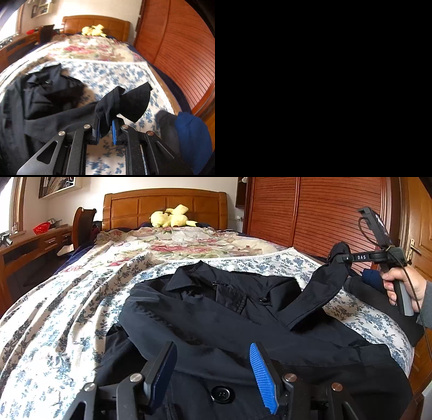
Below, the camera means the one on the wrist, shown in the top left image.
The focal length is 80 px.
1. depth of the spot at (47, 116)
Roughly 15.9 cm.
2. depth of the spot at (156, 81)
Roughly 41.1 cm.
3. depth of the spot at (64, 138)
Roughly 5.5 cm.
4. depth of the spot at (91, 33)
Roughly 122.2 cm.
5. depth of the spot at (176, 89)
Roughly 36.1 cm.
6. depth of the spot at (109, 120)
Roughly 8.9 cm.
